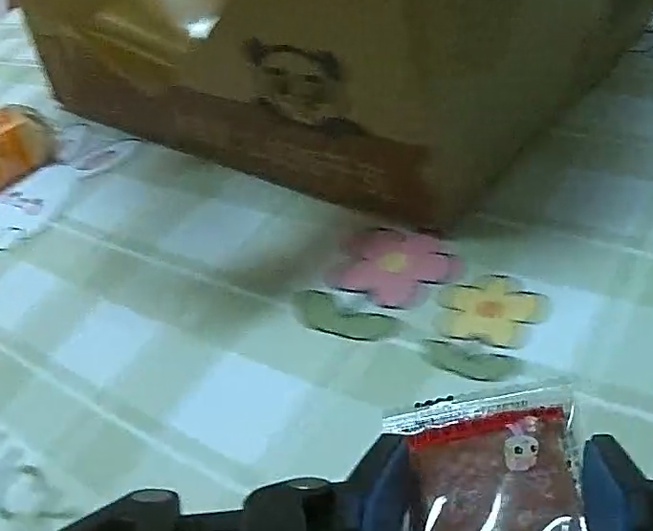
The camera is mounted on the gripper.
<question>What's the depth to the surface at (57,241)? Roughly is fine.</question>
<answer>12 inches or so.</answer>
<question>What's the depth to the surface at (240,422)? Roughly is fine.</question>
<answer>8 inches or so.</answer>
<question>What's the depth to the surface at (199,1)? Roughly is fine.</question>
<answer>7 inches or so.</answer>
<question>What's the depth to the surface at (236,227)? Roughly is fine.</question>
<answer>11 inches or so.</answer>
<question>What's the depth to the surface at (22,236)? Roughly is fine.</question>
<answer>12 inches or so.</answer>
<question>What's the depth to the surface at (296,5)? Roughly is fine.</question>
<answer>8 inches or so.</answer>
